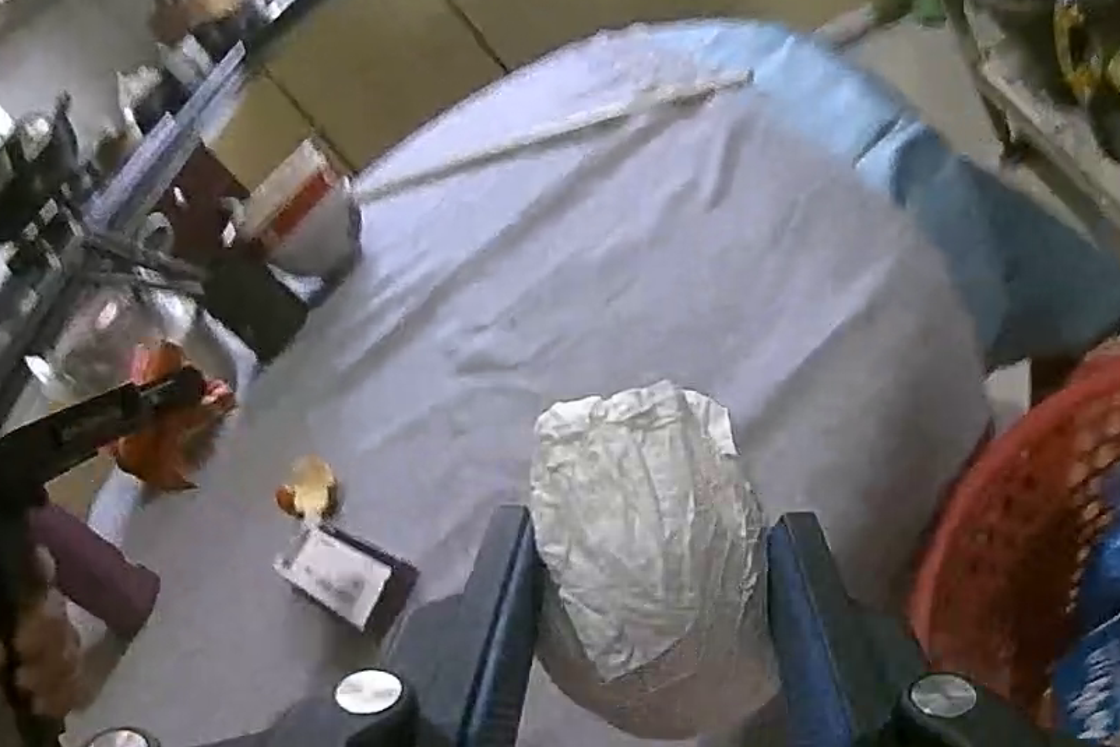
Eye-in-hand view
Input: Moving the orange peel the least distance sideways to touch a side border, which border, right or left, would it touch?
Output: left
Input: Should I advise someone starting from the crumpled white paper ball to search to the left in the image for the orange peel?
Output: yes
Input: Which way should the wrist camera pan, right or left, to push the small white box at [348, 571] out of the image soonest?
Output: right
